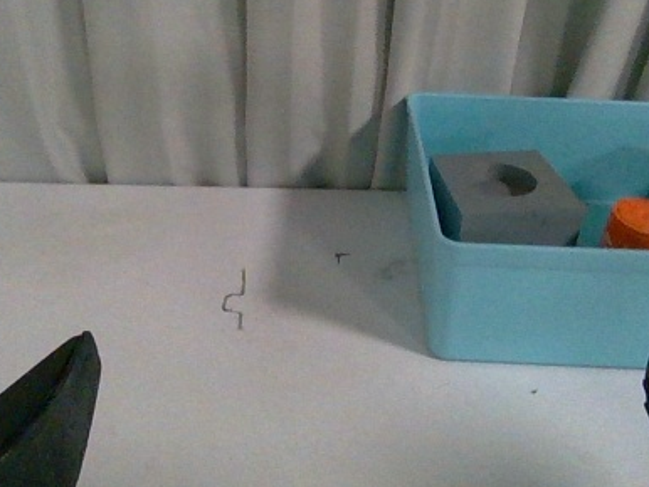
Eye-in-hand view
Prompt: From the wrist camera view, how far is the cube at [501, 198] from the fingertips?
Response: 16.0 inches

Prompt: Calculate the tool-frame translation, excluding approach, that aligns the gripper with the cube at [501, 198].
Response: 5.5 inches right / 6.7 inches down

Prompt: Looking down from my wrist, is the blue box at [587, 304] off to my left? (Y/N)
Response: N

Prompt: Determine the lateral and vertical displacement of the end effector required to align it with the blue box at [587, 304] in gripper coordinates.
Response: 6.9 inches right / 7.8 inches down

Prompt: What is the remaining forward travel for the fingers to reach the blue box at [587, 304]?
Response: 10.0 inches

